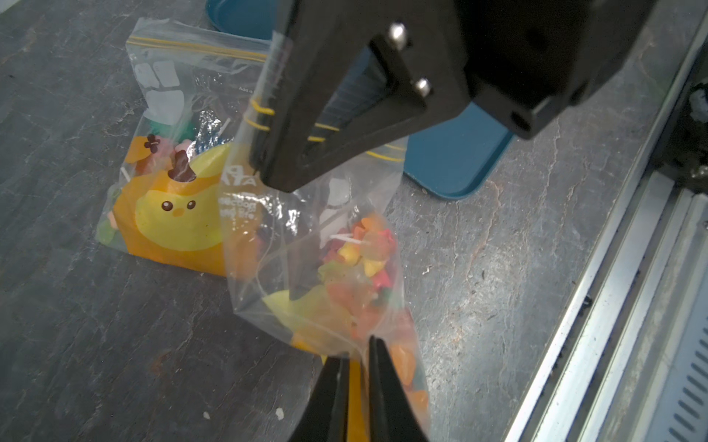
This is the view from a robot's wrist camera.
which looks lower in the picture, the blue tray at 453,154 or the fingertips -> the fingertips
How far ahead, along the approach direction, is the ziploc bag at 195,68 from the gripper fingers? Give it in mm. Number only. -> 188
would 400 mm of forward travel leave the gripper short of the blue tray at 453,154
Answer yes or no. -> no
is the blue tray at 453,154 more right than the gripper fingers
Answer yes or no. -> yes
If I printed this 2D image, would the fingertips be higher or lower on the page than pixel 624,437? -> higher
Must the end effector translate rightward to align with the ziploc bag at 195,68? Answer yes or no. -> no
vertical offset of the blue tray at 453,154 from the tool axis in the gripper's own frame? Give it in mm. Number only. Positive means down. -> -24
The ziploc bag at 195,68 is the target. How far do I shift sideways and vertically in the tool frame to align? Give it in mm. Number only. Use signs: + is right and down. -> -144, -97
